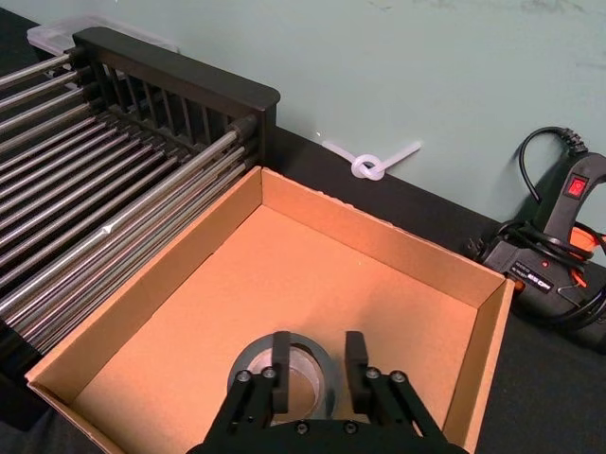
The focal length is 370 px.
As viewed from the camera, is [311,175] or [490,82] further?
[311,175]

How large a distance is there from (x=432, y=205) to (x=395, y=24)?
5.92 inches

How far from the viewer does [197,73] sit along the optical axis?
295 millimetres

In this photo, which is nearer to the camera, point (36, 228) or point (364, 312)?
point (364, 312)

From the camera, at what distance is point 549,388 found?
9.03 inches

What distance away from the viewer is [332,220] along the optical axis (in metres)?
0.29

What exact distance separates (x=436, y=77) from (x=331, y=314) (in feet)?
0.63

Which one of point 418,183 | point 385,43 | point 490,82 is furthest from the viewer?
point 418,183

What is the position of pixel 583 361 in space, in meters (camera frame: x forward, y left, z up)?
(0.242, -0.182, -0.085)

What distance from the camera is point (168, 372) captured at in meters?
0.22

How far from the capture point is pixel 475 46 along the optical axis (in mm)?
249

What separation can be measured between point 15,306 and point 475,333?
254 millimetres

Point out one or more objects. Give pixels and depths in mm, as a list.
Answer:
- silver tape (328,373): 201 mm

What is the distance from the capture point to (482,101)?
0.27 metres

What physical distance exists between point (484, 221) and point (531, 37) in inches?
5.75

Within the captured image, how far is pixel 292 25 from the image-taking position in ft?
1.05

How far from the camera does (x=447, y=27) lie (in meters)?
0.25

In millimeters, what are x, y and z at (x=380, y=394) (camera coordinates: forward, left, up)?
(147, -30, -65)
